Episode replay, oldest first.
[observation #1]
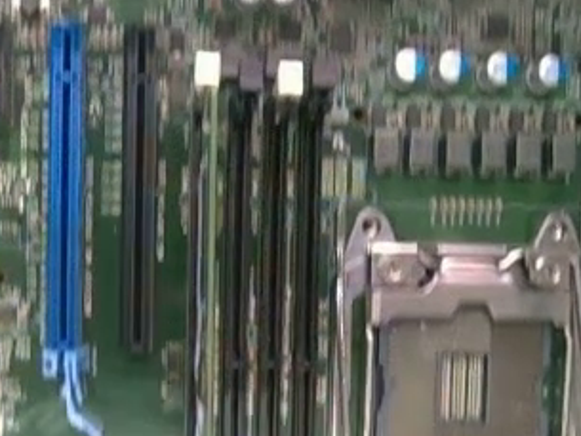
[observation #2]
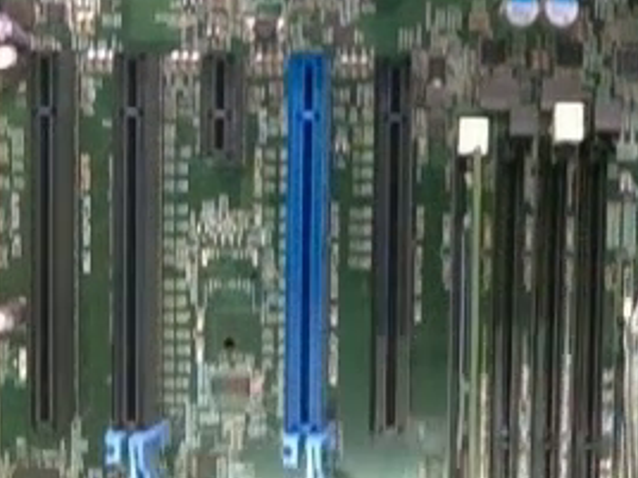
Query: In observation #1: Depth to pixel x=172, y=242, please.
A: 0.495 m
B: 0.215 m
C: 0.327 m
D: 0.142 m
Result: B
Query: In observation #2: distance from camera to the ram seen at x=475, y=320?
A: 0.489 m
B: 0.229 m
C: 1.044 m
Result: B
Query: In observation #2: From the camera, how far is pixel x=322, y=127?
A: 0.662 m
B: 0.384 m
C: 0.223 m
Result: C
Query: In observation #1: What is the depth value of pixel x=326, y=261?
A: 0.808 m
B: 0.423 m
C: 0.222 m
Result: C
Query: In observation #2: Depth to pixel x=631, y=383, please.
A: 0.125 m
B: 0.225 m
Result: B
